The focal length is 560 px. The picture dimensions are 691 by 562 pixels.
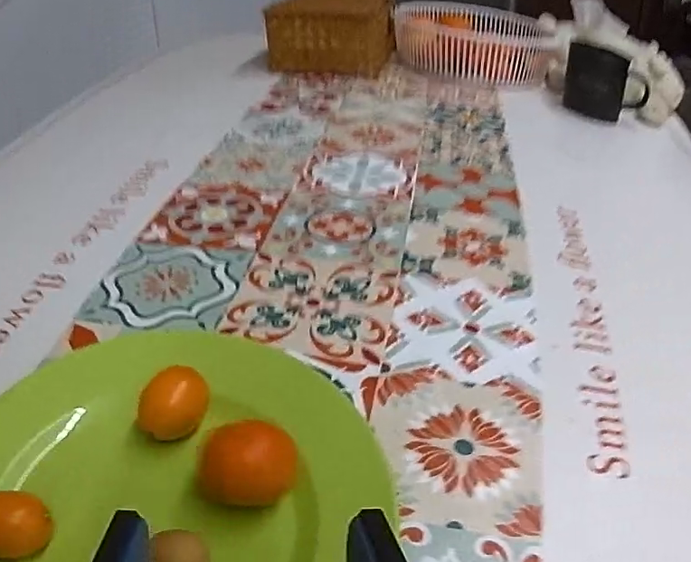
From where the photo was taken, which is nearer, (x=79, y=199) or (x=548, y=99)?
(x=79, y=199)

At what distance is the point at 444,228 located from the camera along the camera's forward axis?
42.3 centimetres

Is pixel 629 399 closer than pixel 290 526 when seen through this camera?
No

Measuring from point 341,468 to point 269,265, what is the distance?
18.0cm

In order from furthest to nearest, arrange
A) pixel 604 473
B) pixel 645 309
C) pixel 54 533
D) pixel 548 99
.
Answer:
1. pixel 548 99
2. pixel 645 309
3. pixel 604 473
4. pixel 54 533

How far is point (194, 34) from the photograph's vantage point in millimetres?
1771

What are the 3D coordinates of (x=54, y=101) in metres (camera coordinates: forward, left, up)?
(1.287, 0.739, 0.506)

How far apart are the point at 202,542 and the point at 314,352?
137 millimetres

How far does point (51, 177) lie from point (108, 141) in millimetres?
89

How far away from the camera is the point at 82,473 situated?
0.232 metres

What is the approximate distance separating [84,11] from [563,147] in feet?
4.491

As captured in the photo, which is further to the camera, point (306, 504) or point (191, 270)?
point (191, 270)

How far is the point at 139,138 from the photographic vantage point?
573 mm

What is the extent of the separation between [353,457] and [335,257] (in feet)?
0.581

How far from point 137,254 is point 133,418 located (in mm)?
163

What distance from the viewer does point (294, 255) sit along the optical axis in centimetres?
38.7

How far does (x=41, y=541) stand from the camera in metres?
0.190

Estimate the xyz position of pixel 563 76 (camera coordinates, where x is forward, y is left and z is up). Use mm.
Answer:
(743, -326, 307)

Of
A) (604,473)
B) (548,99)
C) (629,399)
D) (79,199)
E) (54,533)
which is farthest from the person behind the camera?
(548,99)

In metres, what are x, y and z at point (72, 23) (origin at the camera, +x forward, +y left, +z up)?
(1.301, 0.706, 0.748)

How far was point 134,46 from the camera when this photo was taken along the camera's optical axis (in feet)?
5.335

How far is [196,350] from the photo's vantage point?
0.282 metres

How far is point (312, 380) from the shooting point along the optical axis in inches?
10.47
